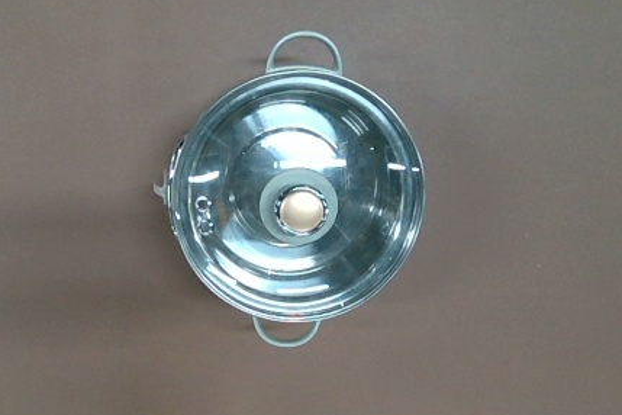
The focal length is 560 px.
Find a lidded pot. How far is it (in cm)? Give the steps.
Position in the image: (297, 212)
Opposite edges: (204, 283), (390, 109)
Apparent size = sqrt((390 - 204)^2 + (283 - 109)^2) = 255 px
True size: about 24.2 cm
Depth = focal length * true size / apparent size = 560 * 24.2 / 255 = 53.1 cm
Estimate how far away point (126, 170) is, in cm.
66.3
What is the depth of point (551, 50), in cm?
62.4
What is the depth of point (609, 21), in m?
0.616
